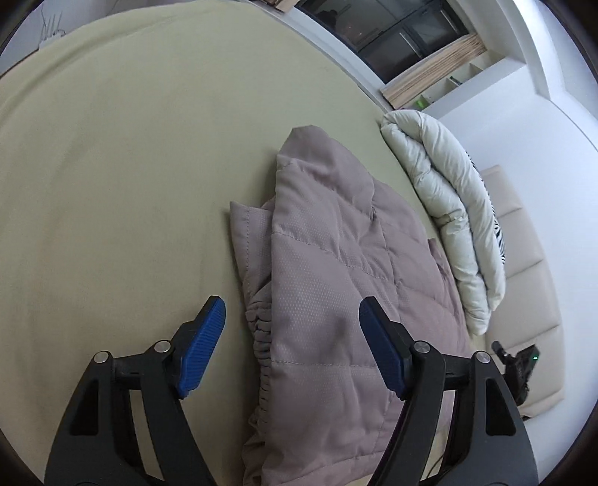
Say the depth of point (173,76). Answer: 0.18 m
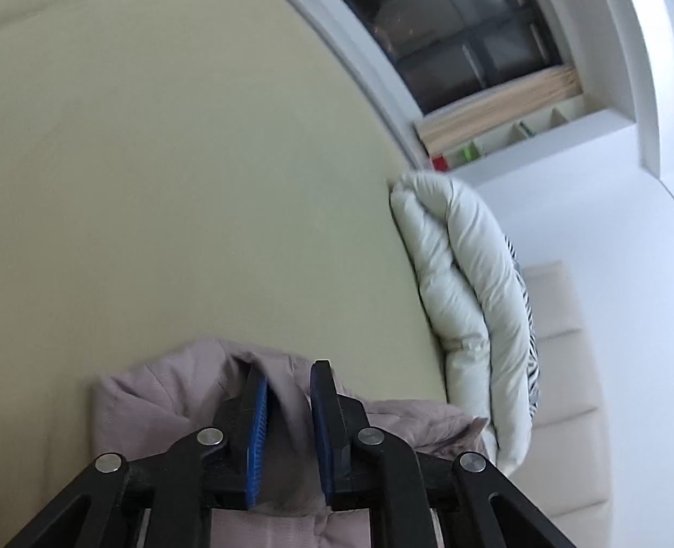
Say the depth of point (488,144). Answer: 3.08 m
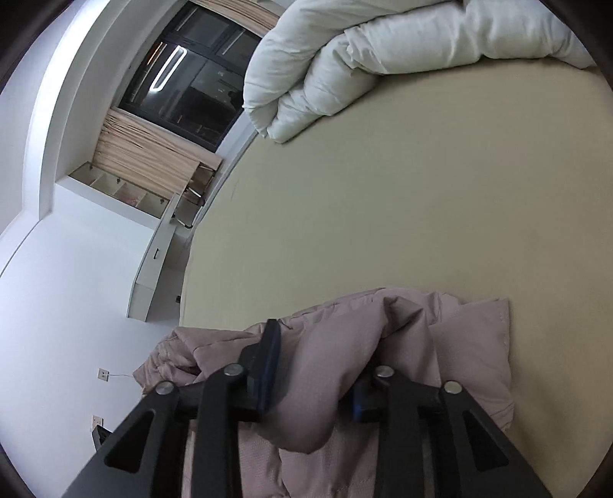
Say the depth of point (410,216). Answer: 0.24 m
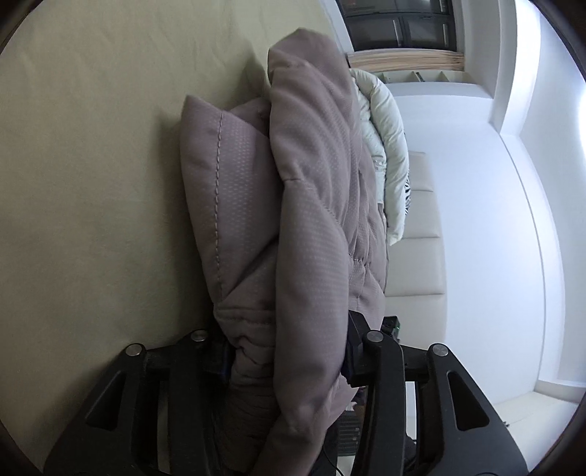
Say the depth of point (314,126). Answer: 0.10 m
